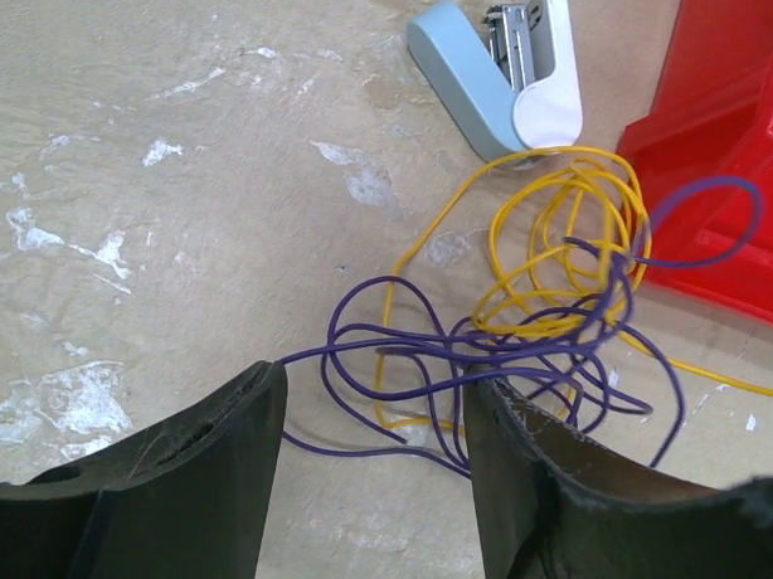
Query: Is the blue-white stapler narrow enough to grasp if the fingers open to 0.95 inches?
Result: no
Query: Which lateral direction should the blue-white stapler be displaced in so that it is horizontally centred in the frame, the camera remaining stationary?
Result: left
